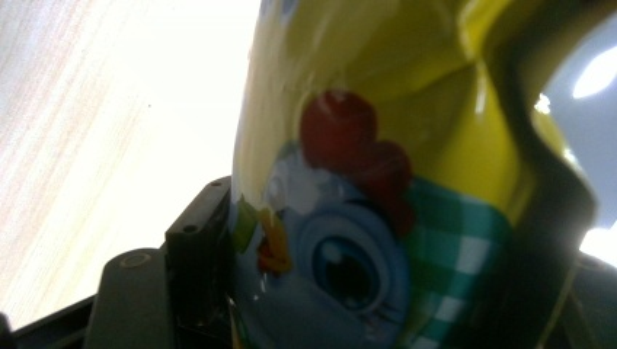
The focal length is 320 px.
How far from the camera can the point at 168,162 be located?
0.740 feet

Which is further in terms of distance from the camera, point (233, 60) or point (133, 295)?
point (233, 60)

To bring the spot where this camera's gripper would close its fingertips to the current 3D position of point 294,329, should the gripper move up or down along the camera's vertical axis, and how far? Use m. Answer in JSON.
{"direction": "down", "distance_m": 0.027}

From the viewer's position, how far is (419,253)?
55 millimetres

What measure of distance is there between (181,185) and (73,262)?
8.3 cm

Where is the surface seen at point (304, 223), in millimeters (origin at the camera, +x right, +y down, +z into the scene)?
(-1, 10, 62)

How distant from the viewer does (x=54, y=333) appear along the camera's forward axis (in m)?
0.07

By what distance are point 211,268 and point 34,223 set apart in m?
0.15

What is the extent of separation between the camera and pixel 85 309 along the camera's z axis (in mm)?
72

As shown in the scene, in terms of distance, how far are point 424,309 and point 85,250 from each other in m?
0.22

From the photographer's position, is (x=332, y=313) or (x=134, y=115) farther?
(x=134, y=115)

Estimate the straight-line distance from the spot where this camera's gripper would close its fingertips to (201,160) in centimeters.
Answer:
16.9

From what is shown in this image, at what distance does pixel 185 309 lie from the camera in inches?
3.28

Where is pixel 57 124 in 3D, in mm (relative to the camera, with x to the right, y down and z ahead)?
(-127, -25, 159)

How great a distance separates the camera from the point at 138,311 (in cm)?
6.1

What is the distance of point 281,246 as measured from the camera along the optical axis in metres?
0.07

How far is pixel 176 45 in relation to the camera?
0.19m

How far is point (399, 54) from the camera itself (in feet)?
0.16

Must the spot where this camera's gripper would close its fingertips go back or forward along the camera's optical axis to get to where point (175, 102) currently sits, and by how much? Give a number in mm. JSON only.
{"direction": "forward", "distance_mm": 97}

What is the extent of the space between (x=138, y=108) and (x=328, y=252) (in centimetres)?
17.7

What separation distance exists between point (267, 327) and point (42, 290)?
7.46 inches

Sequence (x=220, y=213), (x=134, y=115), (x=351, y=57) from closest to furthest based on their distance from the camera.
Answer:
(x=351, y=57), (x=220, y=213), (x=134, y=115)

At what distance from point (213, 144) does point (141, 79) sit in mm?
80

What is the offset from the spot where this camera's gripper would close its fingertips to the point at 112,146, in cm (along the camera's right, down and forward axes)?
(-12.5, -2.3, 7.5)

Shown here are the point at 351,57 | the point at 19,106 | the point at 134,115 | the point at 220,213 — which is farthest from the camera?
the point at 134,115

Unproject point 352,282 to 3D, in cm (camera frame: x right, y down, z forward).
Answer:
(0.9, 2.1, 6.0)

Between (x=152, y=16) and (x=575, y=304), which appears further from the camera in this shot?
(x=152, y=16)
